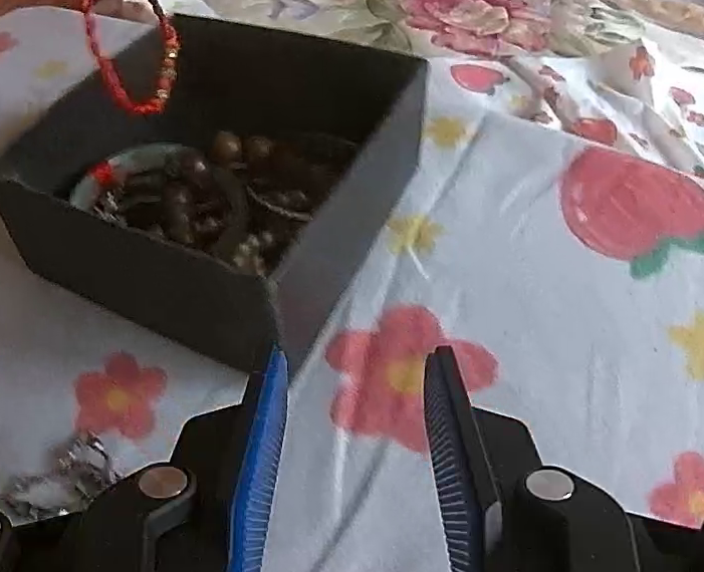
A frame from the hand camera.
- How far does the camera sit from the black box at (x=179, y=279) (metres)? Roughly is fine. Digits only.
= 0.18
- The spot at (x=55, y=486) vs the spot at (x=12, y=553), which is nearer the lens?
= spot at (x=12, y=553)
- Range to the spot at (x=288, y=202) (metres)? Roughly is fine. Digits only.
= 0.24
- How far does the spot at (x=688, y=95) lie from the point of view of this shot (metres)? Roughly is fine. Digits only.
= 0.81
